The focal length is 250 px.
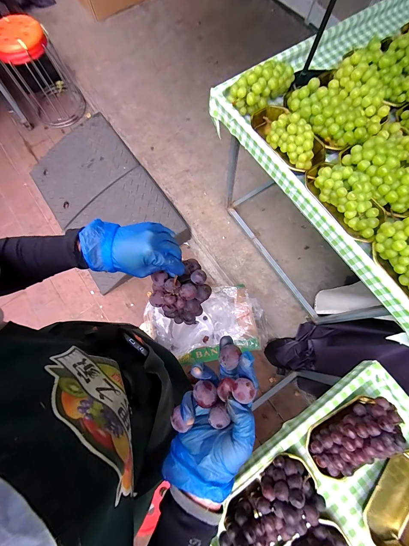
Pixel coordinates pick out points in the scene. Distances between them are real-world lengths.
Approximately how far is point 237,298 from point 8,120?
198.0 centimetres

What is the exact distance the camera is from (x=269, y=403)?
1192 mm

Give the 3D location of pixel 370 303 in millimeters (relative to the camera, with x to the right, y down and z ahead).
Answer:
(519, 96, 769)

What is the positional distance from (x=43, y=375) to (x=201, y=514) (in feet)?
0.677

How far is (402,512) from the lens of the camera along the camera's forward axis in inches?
22.97

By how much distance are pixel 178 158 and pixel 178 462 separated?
1446 mm

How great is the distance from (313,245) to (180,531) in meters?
1.238

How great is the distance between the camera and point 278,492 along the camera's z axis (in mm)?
527

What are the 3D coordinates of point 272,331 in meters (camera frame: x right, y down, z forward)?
(0.323, 0.274, 1.160)

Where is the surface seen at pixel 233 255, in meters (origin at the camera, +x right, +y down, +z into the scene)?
(0.152, -0.090, 1.275)

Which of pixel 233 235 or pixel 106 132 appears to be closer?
pixel 233 235

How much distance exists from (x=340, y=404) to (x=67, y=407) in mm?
638

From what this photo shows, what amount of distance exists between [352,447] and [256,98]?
875 millimetres

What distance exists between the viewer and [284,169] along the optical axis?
614 mm

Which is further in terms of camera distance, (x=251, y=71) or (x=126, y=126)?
(x=126, y=126)

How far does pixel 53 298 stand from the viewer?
1343 millimetres

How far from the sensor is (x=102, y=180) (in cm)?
142.8

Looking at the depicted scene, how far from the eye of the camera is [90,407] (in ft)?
0.748

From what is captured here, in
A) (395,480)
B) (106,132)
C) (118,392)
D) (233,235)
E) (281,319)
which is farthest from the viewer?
(106,132)

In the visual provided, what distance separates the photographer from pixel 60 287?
1381 millimetres

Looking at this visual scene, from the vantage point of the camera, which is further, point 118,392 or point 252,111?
point 252,111

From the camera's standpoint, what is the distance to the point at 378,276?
546 mm

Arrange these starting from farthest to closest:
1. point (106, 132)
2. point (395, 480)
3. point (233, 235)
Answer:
1. point (106, 132)
2. point (233, 235)
3. point (395, 480)
